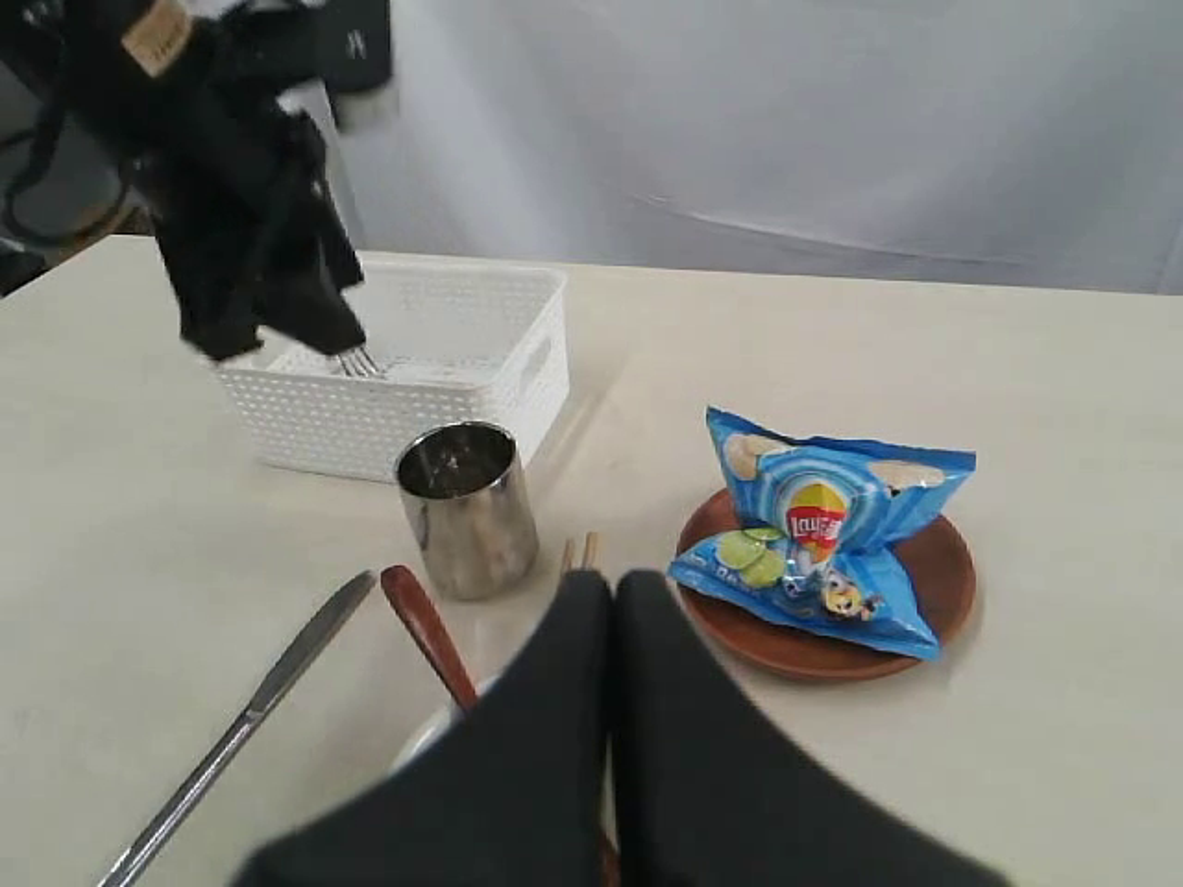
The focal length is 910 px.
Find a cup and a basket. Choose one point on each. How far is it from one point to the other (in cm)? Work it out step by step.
Cup: pixel (463, 479), depth ≈ 52.4 cm
Basket: pixel (466, 337), depth ≈ 71.7 cm
Gap in the image plane ≈ 10.0 cm
Depth gap = 71.7 - 52.4 = 19.3 cm
Distance = sqrt(gap in the image plane^2 + depth gap^2) = sqrt(10.0^2 + 19.3^2) = 21.7 cm
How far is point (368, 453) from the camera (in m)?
0.592
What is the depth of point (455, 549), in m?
0.475
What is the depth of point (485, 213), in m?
1.108
